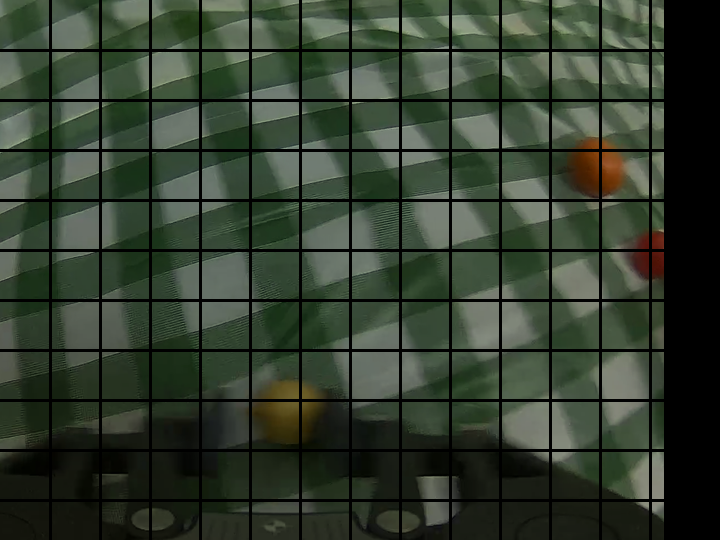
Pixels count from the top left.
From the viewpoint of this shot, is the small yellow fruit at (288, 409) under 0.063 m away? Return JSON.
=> {"value": false}
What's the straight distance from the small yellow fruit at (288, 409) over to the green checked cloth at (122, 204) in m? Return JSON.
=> {"value_m": 0.140}
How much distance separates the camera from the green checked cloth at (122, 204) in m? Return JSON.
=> {"value_m": 0.200}
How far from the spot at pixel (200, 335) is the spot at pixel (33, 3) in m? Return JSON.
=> {"value_m": 0.275}
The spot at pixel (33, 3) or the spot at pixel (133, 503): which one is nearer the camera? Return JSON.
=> {"value": "spot at pixel (133, 503)"}
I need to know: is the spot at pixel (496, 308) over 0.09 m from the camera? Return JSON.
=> {"value": true}
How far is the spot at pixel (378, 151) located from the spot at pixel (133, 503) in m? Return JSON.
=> {"value_m": 0.208}
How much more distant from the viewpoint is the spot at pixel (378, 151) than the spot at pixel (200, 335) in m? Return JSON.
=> {"value_m": 0.058}
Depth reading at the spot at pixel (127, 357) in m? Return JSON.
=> {"value_m": 0.161}
